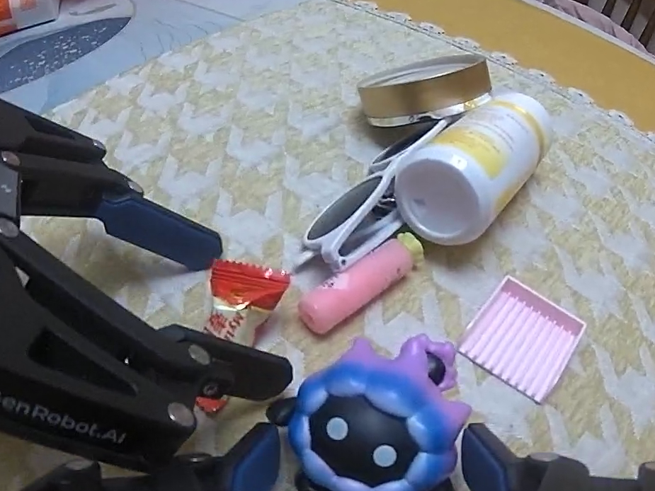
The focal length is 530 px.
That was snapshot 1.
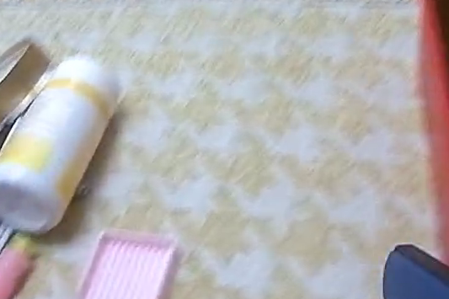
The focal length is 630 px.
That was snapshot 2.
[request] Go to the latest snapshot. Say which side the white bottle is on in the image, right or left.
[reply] Left.
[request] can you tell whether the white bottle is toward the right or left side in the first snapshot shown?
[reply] Right.
